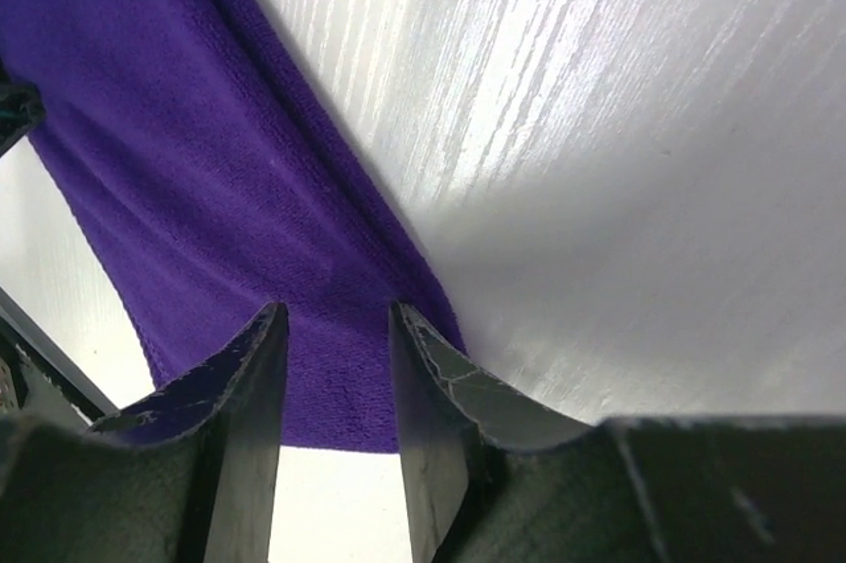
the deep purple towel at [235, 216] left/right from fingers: 0.03 m to the left
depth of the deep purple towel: 0.18 m
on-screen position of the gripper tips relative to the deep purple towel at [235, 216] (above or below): below
